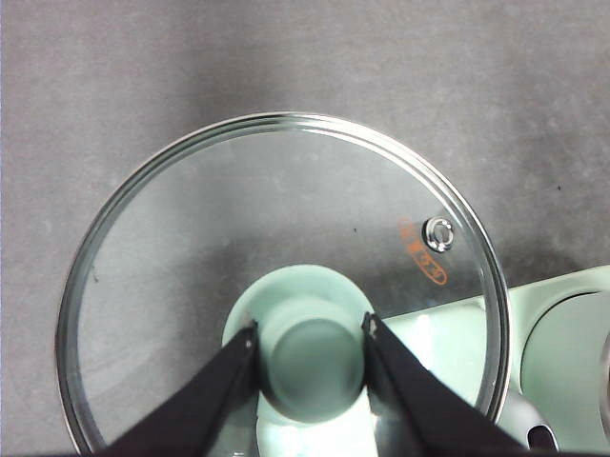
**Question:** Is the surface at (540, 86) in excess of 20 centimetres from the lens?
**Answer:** yes

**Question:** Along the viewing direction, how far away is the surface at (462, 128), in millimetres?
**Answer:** About 450 millimetres from the camera.

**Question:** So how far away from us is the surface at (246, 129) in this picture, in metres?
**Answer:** Maybe 0.152 metres.

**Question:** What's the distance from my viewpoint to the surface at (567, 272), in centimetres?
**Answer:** Looks like 43.1 centimetres.

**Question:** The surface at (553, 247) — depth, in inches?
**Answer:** Its depth is about 17.1 inches.

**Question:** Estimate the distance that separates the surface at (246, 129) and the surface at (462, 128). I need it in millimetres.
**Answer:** It comes to 354 millimetres.

